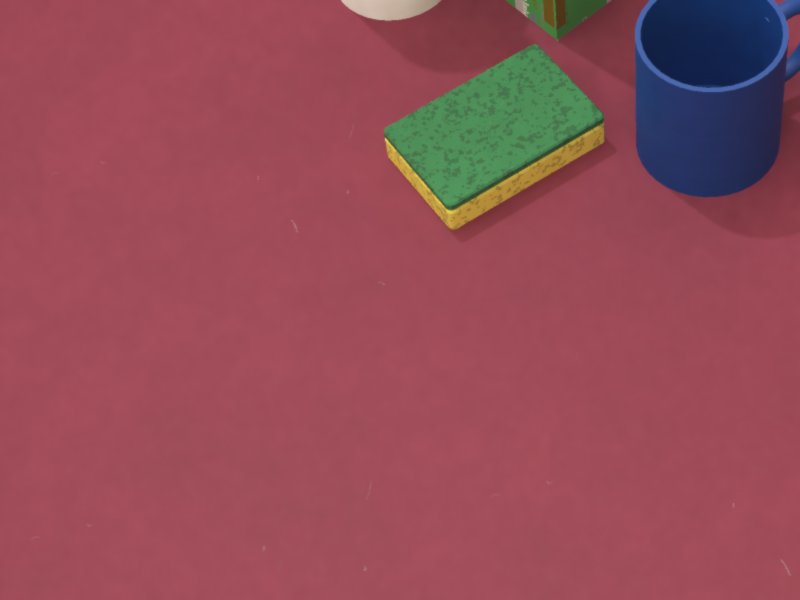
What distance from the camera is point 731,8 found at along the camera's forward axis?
1163 mm

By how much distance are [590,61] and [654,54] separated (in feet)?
0.24

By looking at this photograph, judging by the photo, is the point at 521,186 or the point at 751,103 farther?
the point at 521,186

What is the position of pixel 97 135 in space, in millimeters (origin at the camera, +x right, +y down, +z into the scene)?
(-181, -98, 1251)

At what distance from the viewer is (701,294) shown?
114.5cm

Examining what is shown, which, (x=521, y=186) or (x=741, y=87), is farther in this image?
(x=521, y=186)

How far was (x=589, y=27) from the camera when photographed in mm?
1260

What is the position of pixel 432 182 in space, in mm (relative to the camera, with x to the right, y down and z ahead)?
(18, -66, 1175)

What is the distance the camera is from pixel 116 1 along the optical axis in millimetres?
1311

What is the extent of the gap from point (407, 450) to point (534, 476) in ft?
0.23

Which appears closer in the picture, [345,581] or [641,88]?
[345,581]

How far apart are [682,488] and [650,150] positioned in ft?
0.67

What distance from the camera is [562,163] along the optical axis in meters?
1.20

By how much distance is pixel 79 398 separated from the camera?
3.762 feet

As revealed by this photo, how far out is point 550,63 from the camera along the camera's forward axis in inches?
47.84

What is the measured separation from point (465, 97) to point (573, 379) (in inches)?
7.44

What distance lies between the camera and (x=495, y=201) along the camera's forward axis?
118.7 cm
